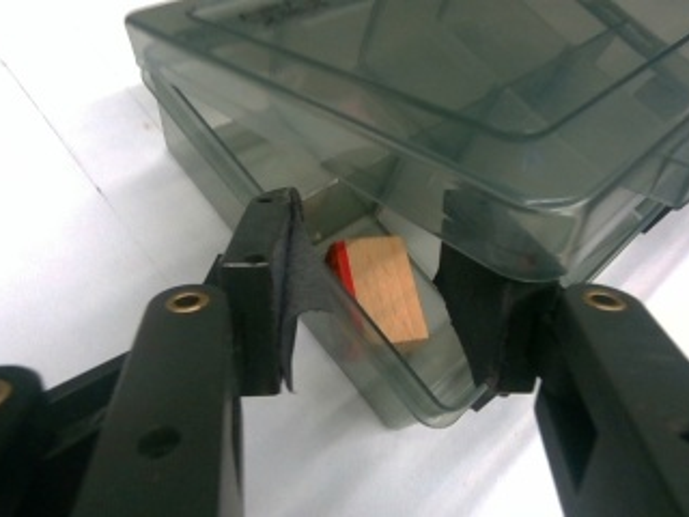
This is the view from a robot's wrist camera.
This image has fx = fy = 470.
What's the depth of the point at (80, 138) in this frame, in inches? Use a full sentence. The range from the camera to the point at (80, 138) is 6.4 in.
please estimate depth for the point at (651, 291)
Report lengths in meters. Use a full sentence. From the viewpoint of this photo, the point at (651, 291) is 0.192 m away.
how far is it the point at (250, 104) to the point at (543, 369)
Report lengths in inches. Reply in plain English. Straight-line distance, the point at (250, 104) to the point at (543, 369): 3.3 in.
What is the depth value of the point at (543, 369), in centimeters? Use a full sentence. The point at (543, 369) appears at a camera distance of 8.0 cm.
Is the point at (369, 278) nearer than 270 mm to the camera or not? yes
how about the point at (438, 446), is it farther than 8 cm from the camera yes
